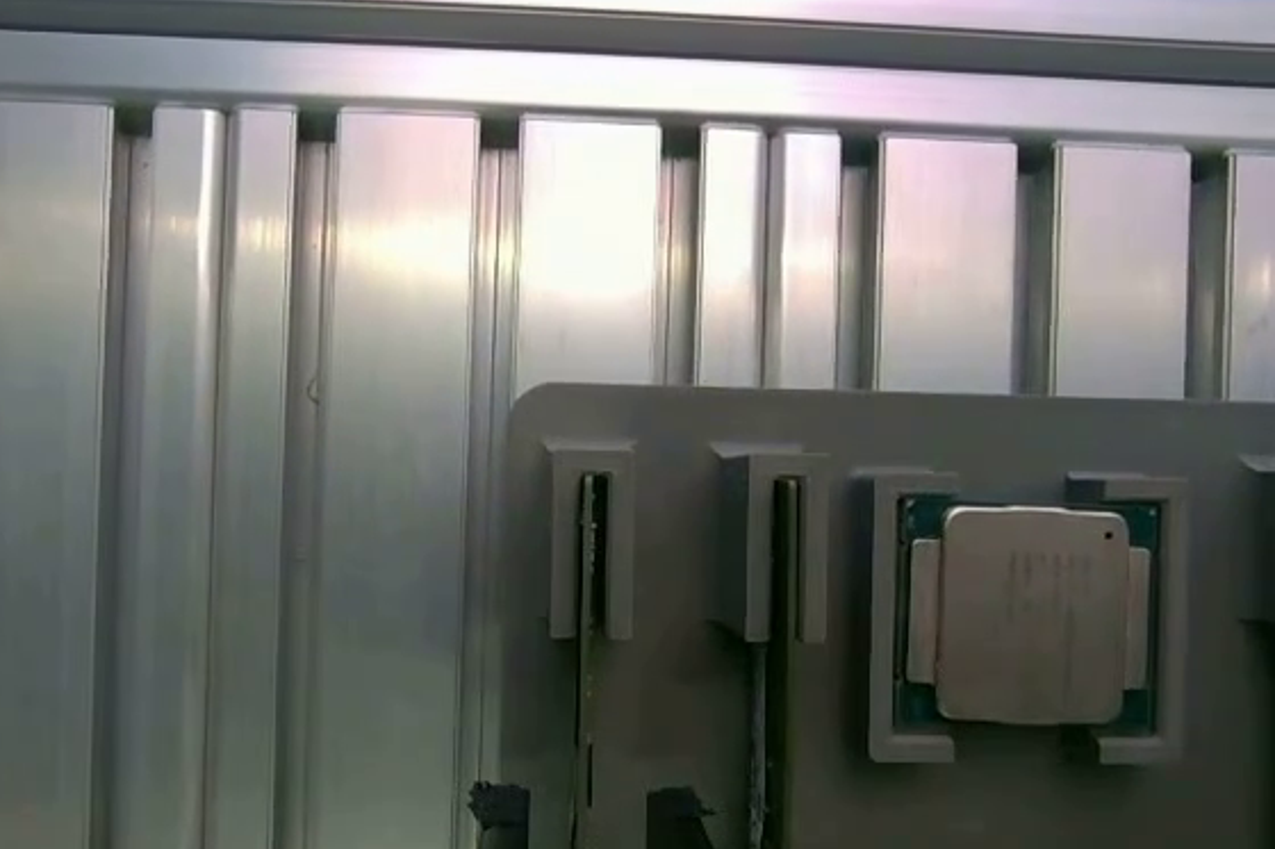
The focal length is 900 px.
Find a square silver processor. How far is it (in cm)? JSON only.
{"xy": [1034, 579], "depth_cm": 17.6}
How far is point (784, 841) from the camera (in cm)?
16.7
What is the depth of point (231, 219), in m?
0.195
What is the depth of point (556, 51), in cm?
19.9
